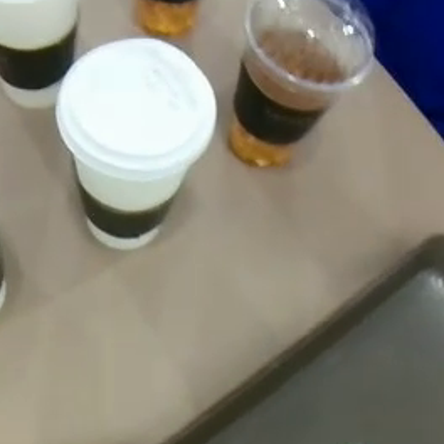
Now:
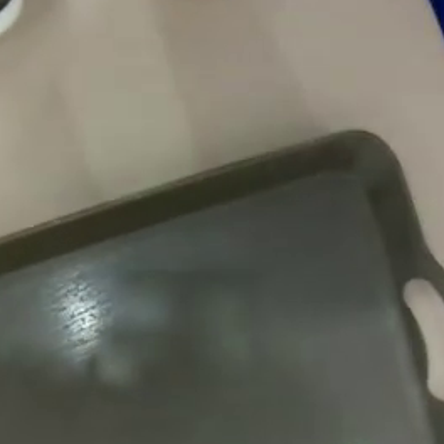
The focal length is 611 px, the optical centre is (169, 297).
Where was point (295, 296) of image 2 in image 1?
[432, 367]
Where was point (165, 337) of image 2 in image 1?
[361, 428]
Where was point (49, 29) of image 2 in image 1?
[190, 222]
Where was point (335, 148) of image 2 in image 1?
[424, 253]
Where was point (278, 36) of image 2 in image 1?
[350, 184]
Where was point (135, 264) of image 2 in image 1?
[322, 383]
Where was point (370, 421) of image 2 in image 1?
out of view
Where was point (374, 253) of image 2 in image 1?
out of view
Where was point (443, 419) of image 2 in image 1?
out of view
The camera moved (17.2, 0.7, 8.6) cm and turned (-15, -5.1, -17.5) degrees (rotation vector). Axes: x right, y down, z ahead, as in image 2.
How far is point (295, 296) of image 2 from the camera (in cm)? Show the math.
Match in image 1: (432, 367)
Lens distortion: too large to triangulate
Depth by eye ≈ 37.7 cm
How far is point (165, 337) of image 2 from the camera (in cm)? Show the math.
Match in image 1: (361, 428)
Lens distortion: too large to triangulate
Depth by eye ≈ 37.1 cm
